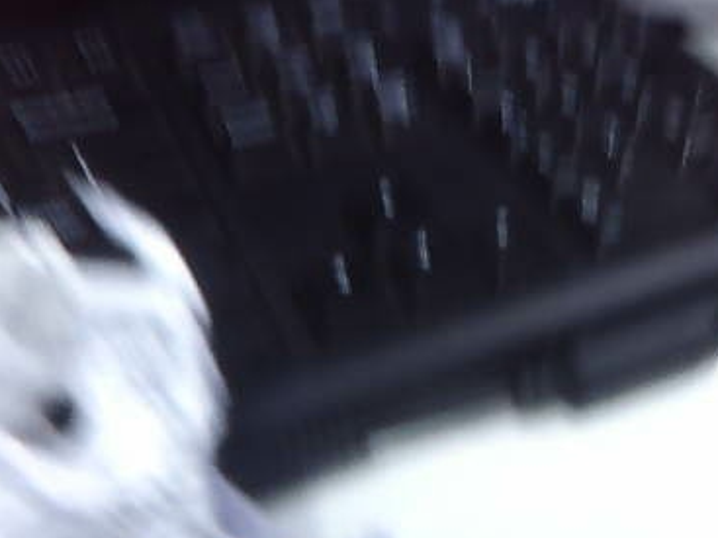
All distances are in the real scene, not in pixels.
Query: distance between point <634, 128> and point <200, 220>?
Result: ~10.9cm
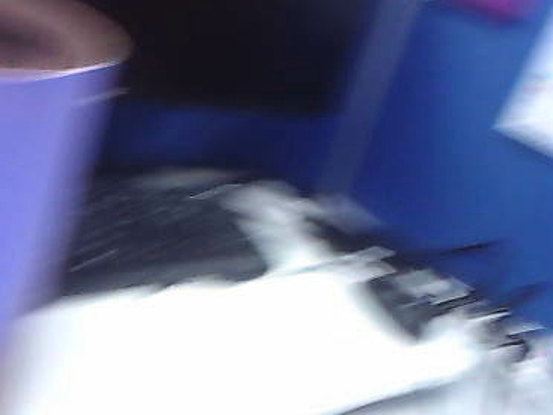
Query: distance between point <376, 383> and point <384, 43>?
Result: ~60.9cm
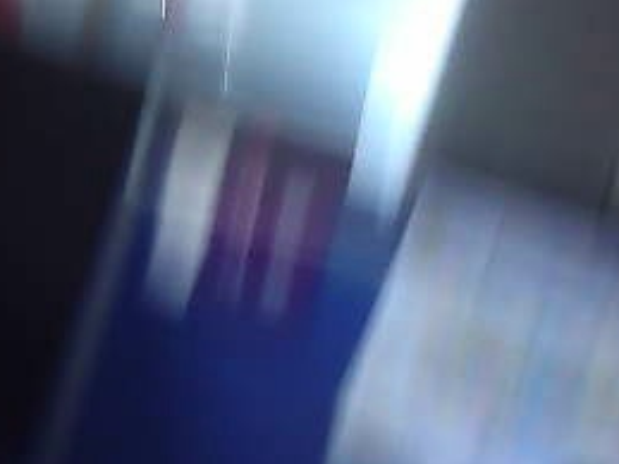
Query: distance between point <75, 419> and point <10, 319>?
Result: ~35.0cm
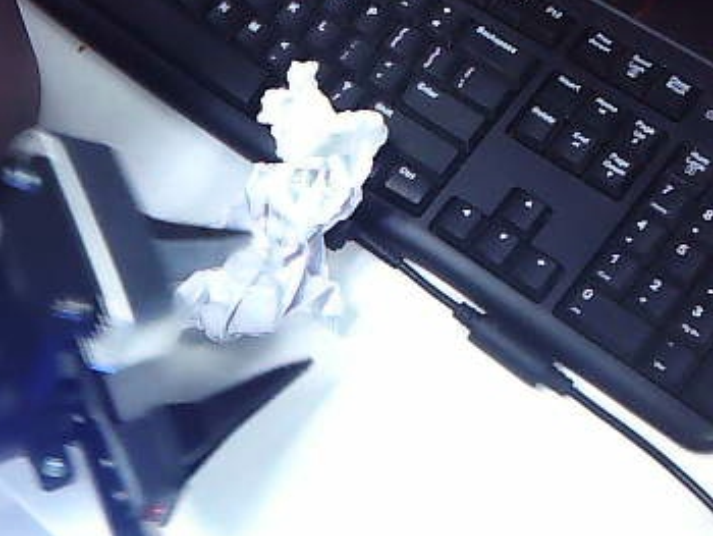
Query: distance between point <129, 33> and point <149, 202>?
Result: ~8.9cm
